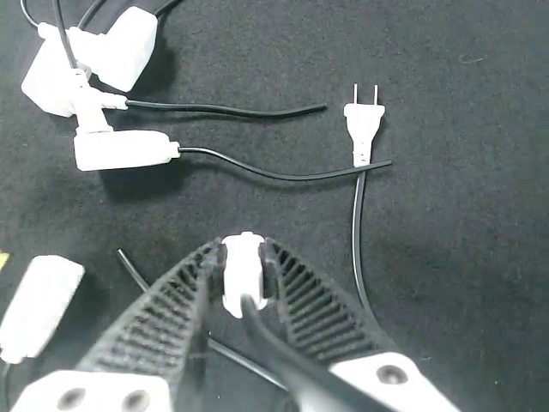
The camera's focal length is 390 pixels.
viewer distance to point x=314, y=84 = 25.7cm
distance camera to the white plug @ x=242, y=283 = 12.1cm
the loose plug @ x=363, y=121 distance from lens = 24.2cm
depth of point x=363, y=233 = 22.9cm
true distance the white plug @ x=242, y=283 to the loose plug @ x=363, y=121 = 15.7cm
